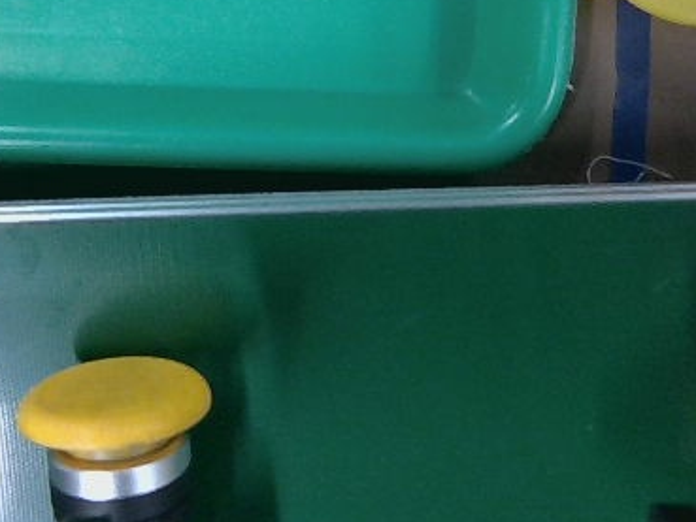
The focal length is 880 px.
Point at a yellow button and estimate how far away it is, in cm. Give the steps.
Location: (110, 409)
Edges: (19, 407), (208, 407)
Apparent size = 208 - 19 = 189 px
Real size: about 3.8 cm
Depth = focal length * real size / apparent size = 880 * 3.8 / 189 = 17.7 cm
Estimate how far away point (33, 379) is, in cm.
19.3
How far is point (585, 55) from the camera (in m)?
0.254
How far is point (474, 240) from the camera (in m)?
0.190
